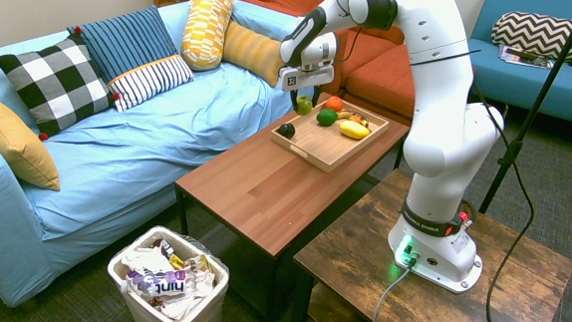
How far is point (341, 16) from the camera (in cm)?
99.6
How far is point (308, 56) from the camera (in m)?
1.178
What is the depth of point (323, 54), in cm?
119.6
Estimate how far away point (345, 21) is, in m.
1.004
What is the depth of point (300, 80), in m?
1.361
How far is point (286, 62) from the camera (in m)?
1.194
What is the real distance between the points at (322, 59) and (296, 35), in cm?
13.5
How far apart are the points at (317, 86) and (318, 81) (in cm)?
2.4
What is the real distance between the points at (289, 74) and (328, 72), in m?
0.149
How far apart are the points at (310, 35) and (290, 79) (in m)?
0.291
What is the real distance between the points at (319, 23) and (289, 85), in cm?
35.2
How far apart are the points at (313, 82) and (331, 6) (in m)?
0.404
